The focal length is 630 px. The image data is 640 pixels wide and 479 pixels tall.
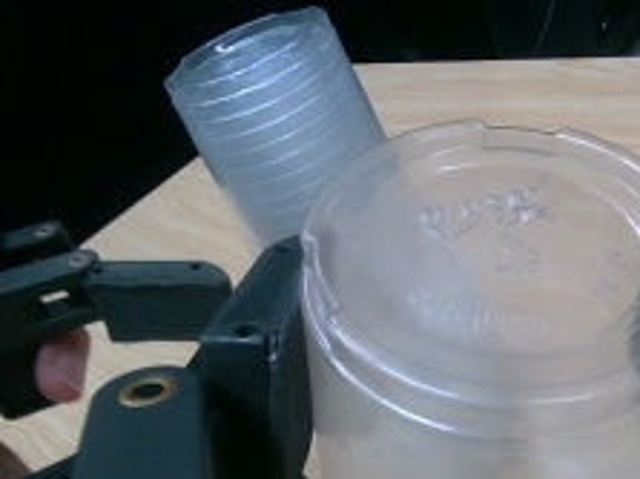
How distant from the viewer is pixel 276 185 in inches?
6.99

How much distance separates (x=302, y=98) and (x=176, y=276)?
5.9 cm

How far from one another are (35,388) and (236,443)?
0.471 feet

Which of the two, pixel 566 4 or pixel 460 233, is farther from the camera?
pixel 566 4

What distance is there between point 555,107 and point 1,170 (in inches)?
34.75

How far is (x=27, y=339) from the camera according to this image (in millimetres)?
186

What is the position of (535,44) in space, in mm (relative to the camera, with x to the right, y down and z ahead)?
(532, -484, 1487)

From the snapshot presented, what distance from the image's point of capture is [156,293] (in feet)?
0.59

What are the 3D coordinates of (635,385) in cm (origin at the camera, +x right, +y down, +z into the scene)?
(3.3, 1.6, 6.1)

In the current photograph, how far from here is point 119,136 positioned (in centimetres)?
115.8

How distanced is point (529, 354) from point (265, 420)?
0.03 m

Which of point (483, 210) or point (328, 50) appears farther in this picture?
point (328, 50)

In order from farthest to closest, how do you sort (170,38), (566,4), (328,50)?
(566,4) > (170,38) > (328,50)

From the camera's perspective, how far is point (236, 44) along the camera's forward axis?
18.2 cm

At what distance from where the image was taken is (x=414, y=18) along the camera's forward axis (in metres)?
1.58

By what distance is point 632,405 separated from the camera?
0.205 ft

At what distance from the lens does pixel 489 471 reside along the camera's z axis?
0.220 ft

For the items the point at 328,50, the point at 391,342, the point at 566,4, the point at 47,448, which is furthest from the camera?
the point at 566,4

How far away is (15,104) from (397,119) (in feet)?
2.40

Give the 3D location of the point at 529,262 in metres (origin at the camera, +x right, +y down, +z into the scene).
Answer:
(0.026, 0.003, 0.075)

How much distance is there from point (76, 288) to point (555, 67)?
1.457ft

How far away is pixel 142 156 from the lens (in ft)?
3.91

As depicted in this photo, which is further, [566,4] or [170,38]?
[566,4]
